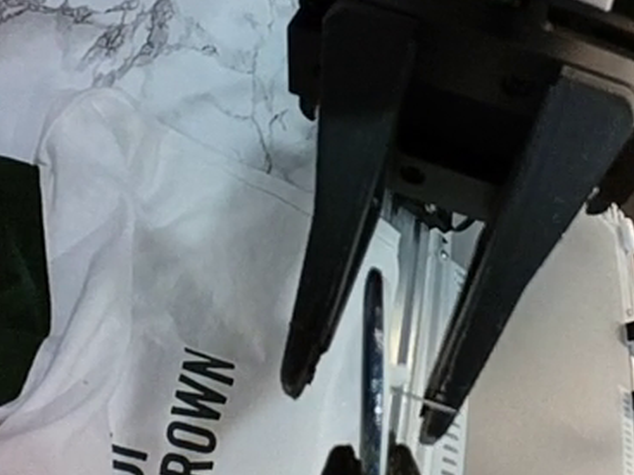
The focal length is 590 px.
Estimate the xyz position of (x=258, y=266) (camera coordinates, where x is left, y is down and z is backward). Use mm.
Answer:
(36, 18, -358)

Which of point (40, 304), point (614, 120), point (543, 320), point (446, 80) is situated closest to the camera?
point (614, 120)

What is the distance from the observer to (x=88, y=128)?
280mm

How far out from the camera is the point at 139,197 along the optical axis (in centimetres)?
31.5

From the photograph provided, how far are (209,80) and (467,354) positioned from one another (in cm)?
32.5

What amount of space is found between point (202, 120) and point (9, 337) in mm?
209

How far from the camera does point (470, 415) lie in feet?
1.54

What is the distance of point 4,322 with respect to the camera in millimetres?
215

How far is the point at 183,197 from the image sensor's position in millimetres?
337

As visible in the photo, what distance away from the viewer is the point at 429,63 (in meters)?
0.13

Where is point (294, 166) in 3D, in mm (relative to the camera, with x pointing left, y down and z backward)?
(16, -50, -419)

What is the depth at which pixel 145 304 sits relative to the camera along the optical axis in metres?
0.30

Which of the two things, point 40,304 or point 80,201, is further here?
point 80,201

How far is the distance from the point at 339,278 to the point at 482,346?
31 mm

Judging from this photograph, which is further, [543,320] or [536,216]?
[543,320]

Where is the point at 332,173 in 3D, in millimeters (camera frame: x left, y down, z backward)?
(-3, -13, -116)

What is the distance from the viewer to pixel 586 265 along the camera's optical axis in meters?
0.74

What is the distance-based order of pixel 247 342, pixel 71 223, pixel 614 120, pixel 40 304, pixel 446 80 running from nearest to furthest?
pixel 614 120
pixel 446 80
pixel 40 304
pixel 71 223
pixel 247 342

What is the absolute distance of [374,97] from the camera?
0.12 m

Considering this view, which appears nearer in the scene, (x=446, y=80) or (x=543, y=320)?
(x=446, y=80)

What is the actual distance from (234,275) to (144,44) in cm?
16.2

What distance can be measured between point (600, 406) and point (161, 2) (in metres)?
0.63

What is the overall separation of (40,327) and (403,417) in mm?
277
